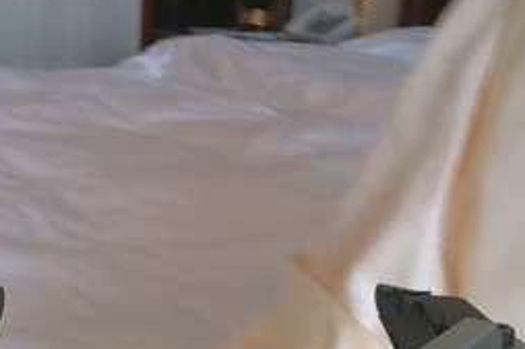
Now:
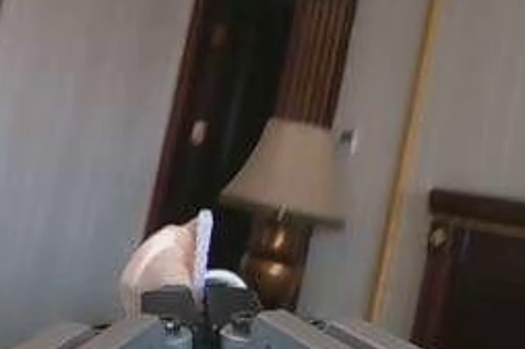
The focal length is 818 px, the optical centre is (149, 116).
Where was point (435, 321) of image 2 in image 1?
out of view
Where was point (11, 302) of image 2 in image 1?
[25, 58]
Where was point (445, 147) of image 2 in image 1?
out of view
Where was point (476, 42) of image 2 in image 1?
out of view
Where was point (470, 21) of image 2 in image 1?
out of view
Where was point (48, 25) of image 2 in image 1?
out of view
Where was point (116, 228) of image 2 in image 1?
out of view
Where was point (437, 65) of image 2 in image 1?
out of view
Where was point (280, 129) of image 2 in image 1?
out of view
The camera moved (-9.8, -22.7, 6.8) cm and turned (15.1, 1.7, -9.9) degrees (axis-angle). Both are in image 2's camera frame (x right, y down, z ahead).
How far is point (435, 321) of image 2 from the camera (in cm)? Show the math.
Same point in image 1: out of view, so can't triangulate
Depth ≈ 239.0 cm
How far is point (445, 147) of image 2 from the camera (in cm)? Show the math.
Same point in image 1: out of view, so can't triangulate
Depth ≈ 257.0 cm
